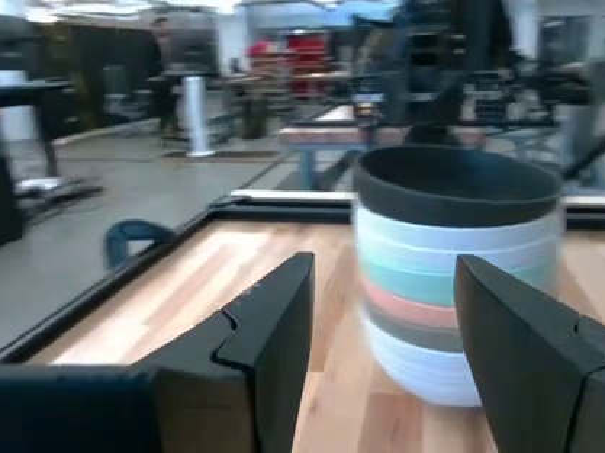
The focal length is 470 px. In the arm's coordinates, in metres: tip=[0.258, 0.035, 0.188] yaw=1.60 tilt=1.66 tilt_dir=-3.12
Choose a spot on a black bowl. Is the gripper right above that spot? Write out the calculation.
Black bowl: at (422, 177)
Going straight down, the gripper lands: below the picture
Gap right in the picture ≈ 0.049 m
Gap up in the picture ≈ 0.291 m
Picture right, in the arm's axes = (cos(yaw), sin(yaw)) = (cos(1.60), sin(1.60)) = (-0.029, 1.000)
Picture up, in the arm's axes = (-sin(yaw), cos(yaw)) = (-1.000, -0.029)
Move = gap right × picture right + gap up × picture up = 0.049 × (-0.029, 1.000) + 0.291 × (-1.000, -0.029) = (-0.292, 0.041) m
Target = tip + move = (0.258, 0.035) + (-0.292, 0.041) = (-0.034, 0.076) m
Distance to move = √((-0.292)² + 0.041²) = 0.295 m
Lined up (within 0.02 m)? 0.295 ≥ 0.02, so no
